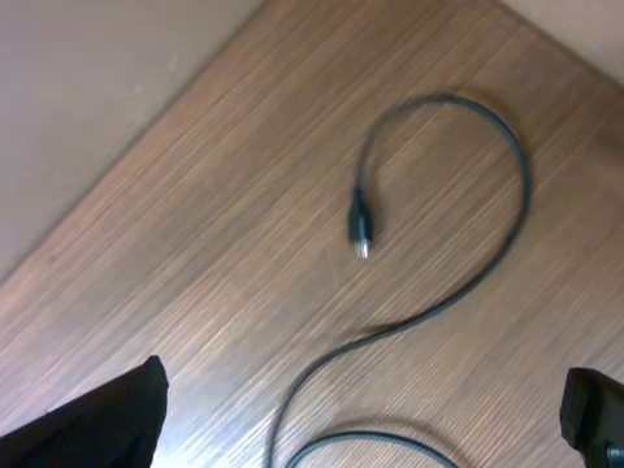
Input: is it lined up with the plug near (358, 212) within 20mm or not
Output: Nope.
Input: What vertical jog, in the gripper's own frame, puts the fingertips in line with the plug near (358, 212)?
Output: Move the gripper 2.0in down.
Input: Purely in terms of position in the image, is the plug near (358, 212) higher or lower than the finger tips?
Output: In the image, the plug near (358, 212) appears higher than the finger tips.
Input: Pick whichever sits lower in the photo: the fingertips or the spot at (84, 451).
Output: In the photo, the spot at (84, 451) appears lower than the fingertips.
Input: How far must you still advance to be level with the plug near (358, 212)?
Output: Roughly 9.1in ahead of the tips.
